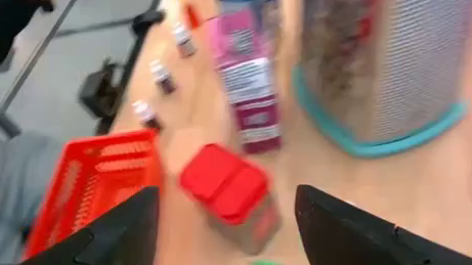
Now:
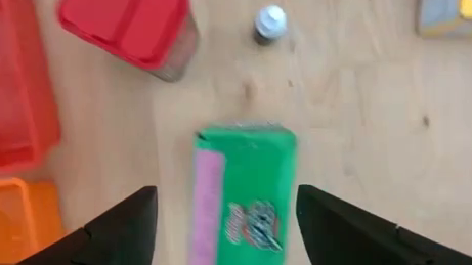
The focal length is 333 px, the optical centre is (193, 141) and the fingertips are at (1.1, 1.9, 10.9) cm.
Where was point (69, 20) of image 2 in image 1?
[185, 185]
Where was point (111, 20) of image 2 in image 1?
[211, 187]
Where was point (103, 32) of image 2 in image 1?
[205, 194]
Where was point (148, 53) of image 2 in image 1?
[233, 212]
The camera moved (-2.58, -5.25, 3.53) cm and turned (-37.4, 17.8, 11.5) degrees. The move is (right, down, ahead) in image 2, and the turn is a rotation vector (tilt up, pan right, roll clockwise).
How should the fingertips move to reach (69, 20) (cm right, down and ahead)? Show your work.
In image 1: (185, 185)
Lens distortion: small
With the camera's turn undone = (185, 185) rotated by (37.4, -17.8, -11.5) degrees = (50, -42)
Disparity in y = -42 - 20 = -62 px
Pixels from centre = -42 - 141 = -183 px
Depth = (focal length × move down - pixels from centre × move ahead) / disparity = (333 × (-5.25) - (-183) × 3.53) / (-62) = (-1748.25 - (-645.99)) / (-62) = -1102.26 / (-62) = 17.8 cm
Right of the camera = (x - centre x) × depth / focal length = (69 - 193) × 17.8 / 333 = -6.6 cm
Down from the camera = (y - centre y) × depth / focal length = (20 - 141) × 17.8 / 333 = -6.5 cm
From the fingertips = (right, down, depth) - fingertips = (-6.6, -6.5, 17.8) - (1.1, 1.9, 10.9) = (-7.7, -8.4, 6.9) cm
Between the fingers? no
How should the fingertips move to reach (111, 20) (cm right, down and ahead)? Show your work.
In image 1: (211, 187)
Lens distortion: small
With the camera's turn undone = (211, 187) rotated by (37.4, -17.8, -11.5) degrees = (82, -44)
Disparity in y = -44 - 20 = -64 px
Pixels from centre = -44 - 141 = -185 px
Depth = (focal length × move down - pixels from centre × move ahead) / disparity = (333 × (-5.25) - (-185) × 3.53) / (-64) = (-1748.25 - (-653.05)) / (-64) = -1095.2 / (-64) = 17.1 cm
Right of the camera = (x - centre x) × depth / focal length = (111 - 193) × 17.1 / 333 = -4.2 cm
Down from the camera = (y - centre y) × depth / focal length = (20 - 141) × 17.1 / 333 = -6.2 cm
From the fingertips = (right, down, depth) - fingertips = (-4.2, -6.2, 17.1) - (1.1, 1.9, 10.9) = (-5.3, -8.1, 6.2) cm
Between the fingers? no
